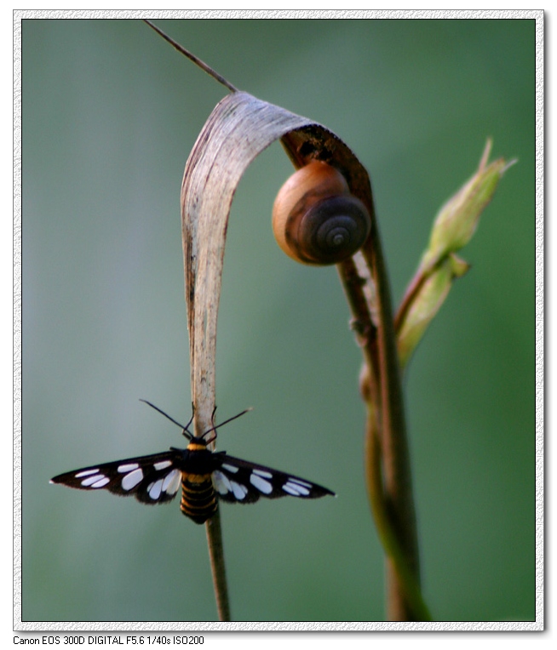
What gripper opening do I need for the snail shell @ x=318, y=216?
My estimate is 1.2 cm.
what length is the moth @ x=191, y=476
About 3.7 cm.
What's the distance from my viewpoint to the dry brown leaf sheath @ x=215, y=202?
Estimated at 10.0 cm.
